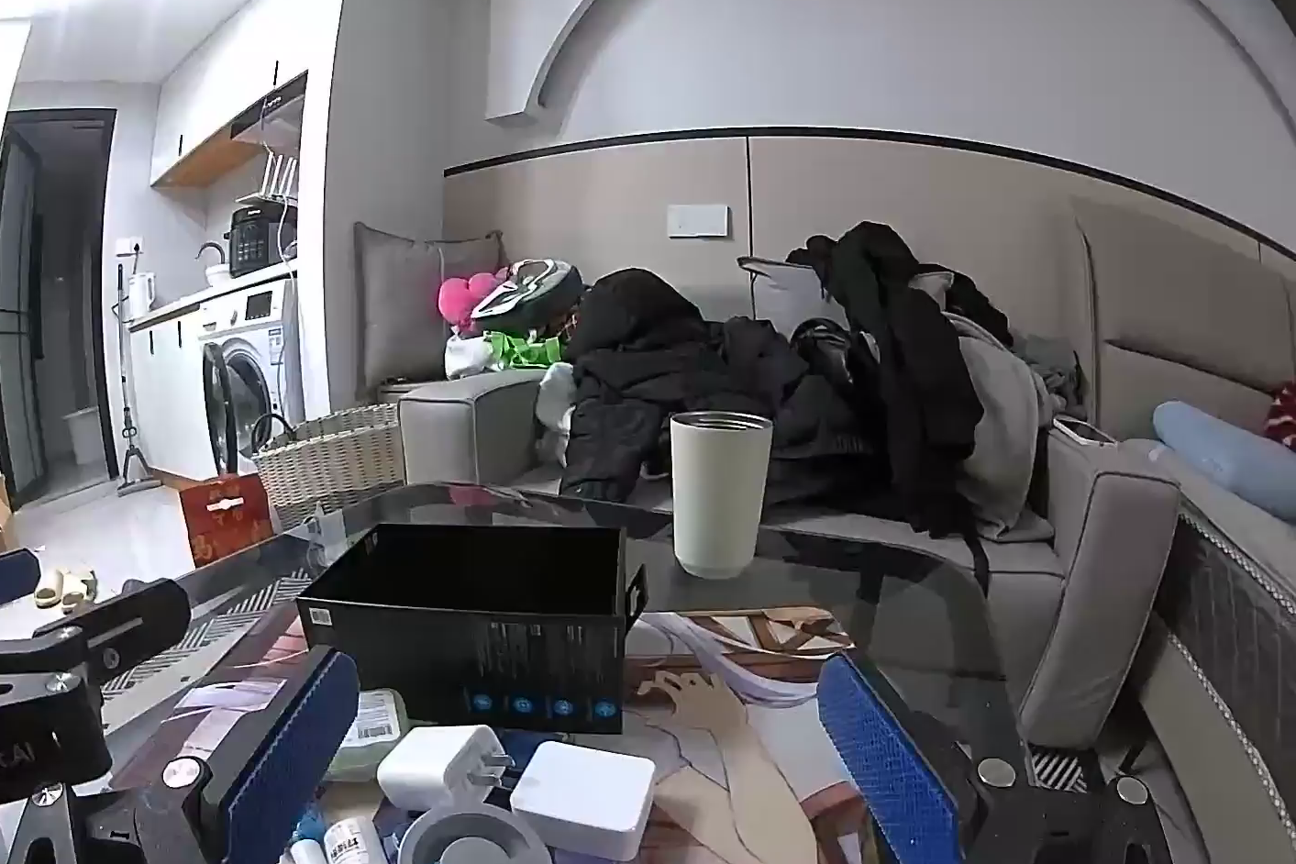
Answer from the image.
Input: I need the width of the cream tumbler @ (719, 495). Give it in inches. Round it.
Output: I'd put it at 3 in.
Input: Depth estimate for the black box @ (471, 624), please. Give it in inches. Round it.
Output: About 11 in.
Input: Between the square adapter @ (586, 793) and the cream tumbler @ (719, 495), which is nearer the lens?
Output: The square adapter is nearer.
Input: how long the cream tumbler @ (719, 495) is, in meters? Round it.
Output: Roughly 0.15 m at its longest.
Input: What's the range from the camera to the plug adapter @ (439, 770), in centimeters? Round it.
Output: The depth is 21 cm.
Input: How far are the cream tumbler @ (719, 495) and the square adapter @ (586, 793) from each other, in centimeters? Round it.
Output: About 28 cm.
